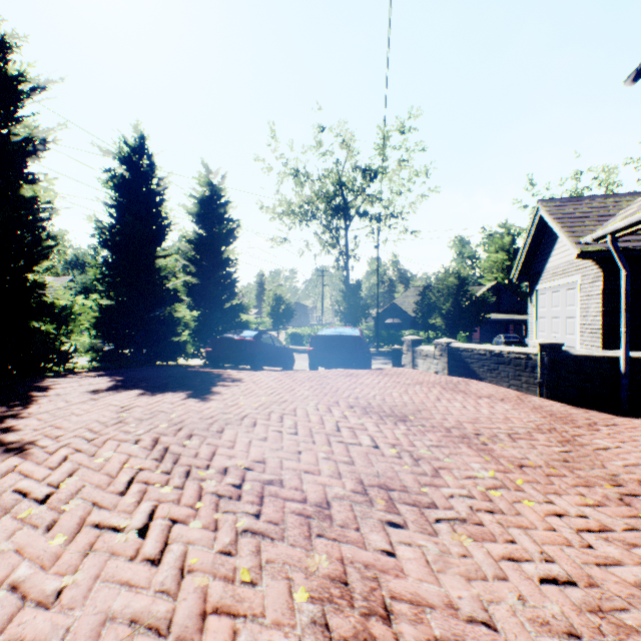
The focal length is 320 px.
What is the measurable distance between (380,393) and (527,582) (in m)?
4.19

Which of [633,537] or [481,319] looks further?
[481,319]

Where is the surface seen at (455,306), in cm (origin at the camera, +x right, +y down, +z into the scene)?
(822, -82, 1955)

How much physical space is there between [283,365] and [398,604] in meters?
12.6

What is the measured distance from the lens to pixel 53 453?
3.45 metres

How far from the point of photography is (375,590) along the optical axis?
75.1 inches

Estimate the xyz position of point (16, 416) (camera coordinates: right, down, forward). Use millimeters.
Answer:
(-4512, 1420, 4758)

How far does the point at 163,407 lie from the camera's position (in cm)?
523

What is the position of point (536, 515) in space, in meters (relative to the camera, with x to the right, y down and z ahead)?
(1.81, 1.63, 2.68)

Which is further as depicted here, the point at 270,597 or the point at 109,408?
the point at 109,408

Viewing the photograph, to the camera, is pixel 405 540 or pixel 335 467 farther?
pixel 335 467

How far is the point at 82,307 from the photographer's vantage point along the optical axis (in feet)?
32.2

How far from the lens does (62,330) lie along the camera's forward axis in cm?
1017

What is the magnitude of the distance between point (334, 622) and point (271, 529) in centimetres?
81

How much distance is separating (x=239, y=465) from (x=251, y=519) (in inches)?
34.3

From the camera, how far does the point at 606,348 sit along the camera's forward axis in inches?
332

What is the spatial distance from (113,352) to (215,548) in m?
13.7

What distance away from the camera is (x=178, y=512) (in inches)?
100

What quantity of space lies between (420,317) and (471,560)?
28249 mm

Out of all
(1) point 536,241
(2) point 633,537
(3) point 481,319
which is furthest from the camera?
(3) point 481,319

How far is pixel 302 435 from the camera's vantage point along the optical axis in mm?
4105

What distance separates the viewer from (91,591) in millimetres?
1829

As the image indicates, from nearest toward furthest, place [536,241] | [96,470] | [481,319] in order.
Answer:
[96,470] < [536,241] < [481,319]
